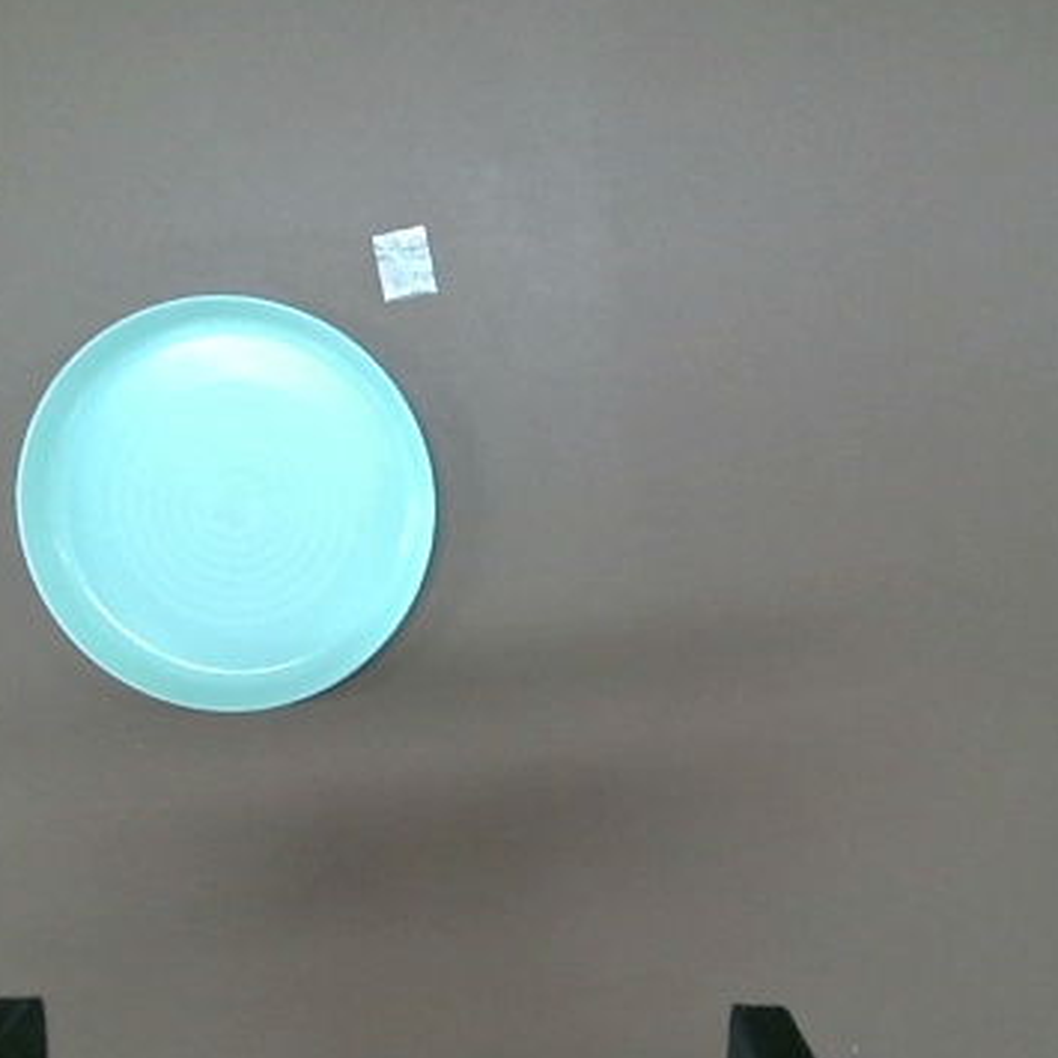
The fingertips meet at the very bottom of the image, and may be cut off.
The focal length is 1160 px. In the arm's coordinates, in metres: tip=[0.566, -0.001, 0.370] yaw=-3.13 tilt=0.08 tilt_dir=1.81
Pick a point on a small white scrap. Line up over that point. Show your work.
Small white scrap: pixel (406, 269)
Going straight down, the gripper lands at: (428, 594)
Gap right in the picture ≈ -0.006 m
Gap up in the picture ≈ 0.147 m
Picture right, in the arm's axes = (cos(yaw), sin(yaw)) = (cos(-3.13), sin(-3.13)) = (-1.000, -0.012)
Picture up, in the arm's axes = (-sin(yaw), cos(yaw)) = (0.012, -1.000)
Move = gap right * picture right + gap up * picture up = -0.006 * (-1.000, -0.012) + 0.147 * (0.012, -1.000) = (0.008, -0.147) m
New position = tip + move = (0.566, -0.001) + (0.008, -0.147) = (0.574, -0.148) m
Distance to move = sqrt(0.008^2 + (-0.147)^2) = 0.147 m
Lined up before moving (within 0.02 m)? 0.147 >= 0.02, so no
